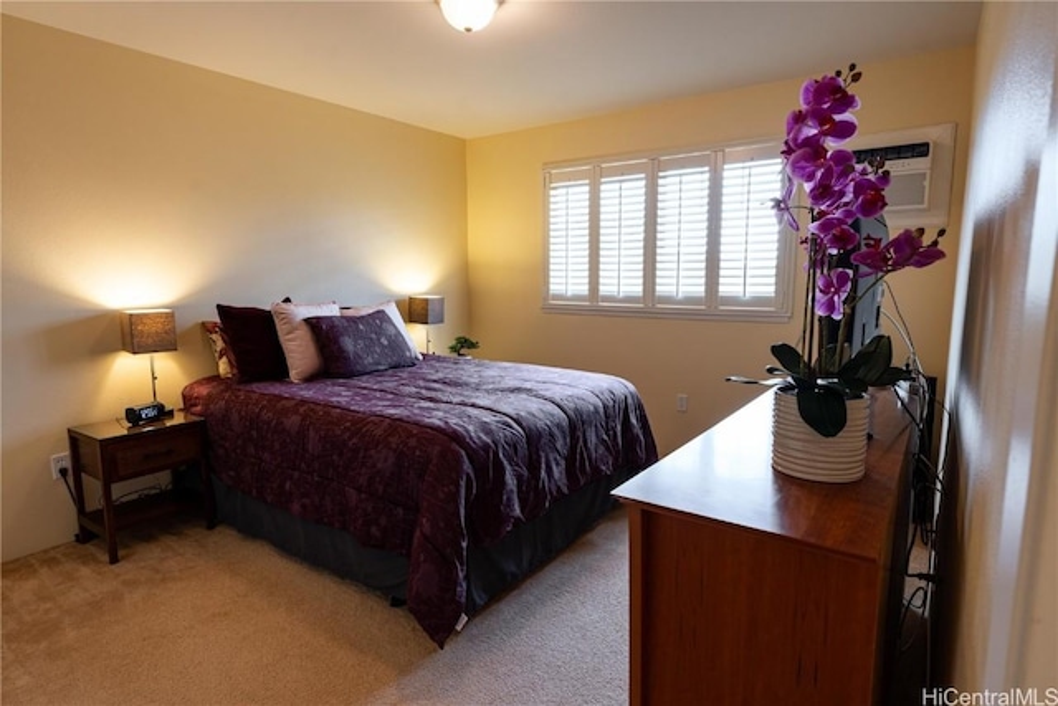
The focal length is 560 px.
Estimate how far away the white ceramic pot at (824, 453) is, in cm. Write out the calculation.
Endpoints: (772, 435), (868, 435)
Actual span ≈ 19.8 cm
Span in the image = 868 - 772 = 96 px
Depth = focal length × actual span / span in the image = 560 × 19.8 / 96 = 115.5 cm
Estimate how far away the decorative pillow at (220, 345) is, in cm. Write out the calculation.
Endpoints: (210, 321), (229, 377)
Actual span ≈ 34.0 cm
Span in the image = √((229 - 210)² + (377 - 321)²) = 59 px
Depth = focal length × actual span / span in the image = 560 × 34.0 / 59 = 322.7 cm
